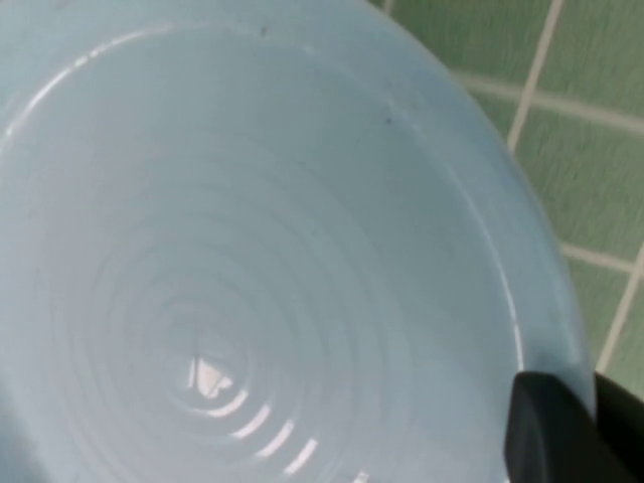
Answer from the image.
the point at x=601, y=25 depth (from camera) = 19.3 cm
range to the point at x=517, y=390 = 11.0 cm
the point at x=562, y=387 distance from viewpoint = 10.5 cm
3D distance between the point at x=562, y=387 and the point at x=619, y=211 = 12.2 cm
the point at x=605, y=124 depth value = 20.0 cm
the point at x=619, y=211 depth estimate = 20.5 cm
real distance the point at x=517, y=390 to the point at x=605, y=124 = 12.5 cm
